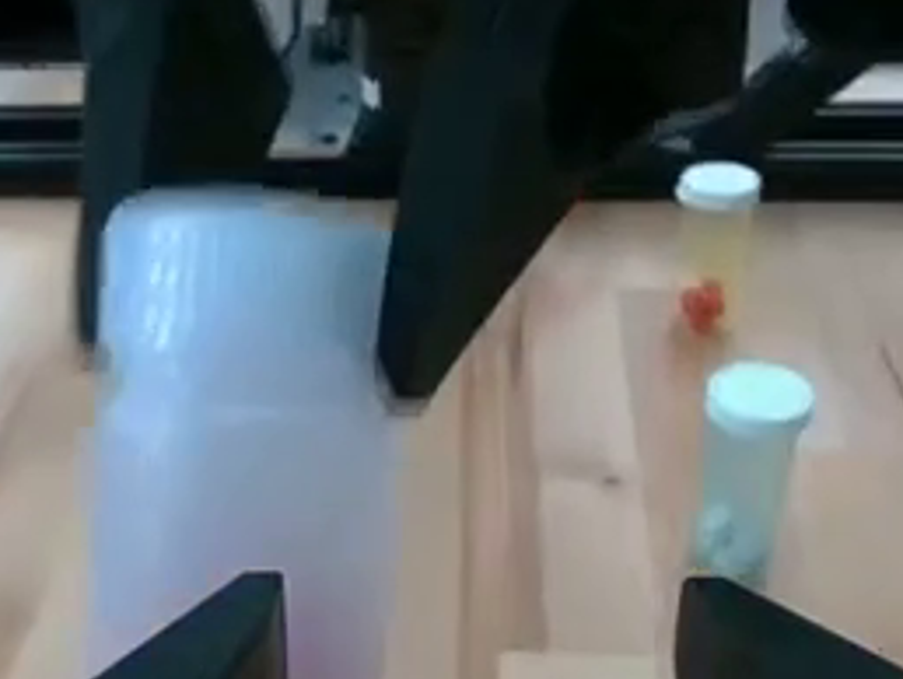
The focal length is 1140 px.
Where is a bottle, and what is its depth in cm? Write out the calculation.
Location: (246, 428)
Edges: (92, 491), (393, 491)
Span in pixels = 393 - 92 = 301 px
Physical span ≈ 3.1 cm
Depth = focal length × physical span / span in pixels = 1140 × 3.1 / 301 = 11.7 cm
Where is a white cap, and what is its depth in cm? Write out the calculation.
Location: (761, 400)
Edges: (705, 399), (813, 399)
Span in pixels = 813 - 705 = 108 px
Physical span ≈ 2.7 cm
Depth = focal length × physical span / span in pixels = 1140 × 2.7 / 108 = 28.5 cm
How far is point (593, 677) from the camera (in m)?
0.29
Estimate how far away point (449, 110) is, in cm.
12.1
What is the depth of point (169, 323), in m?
0.11
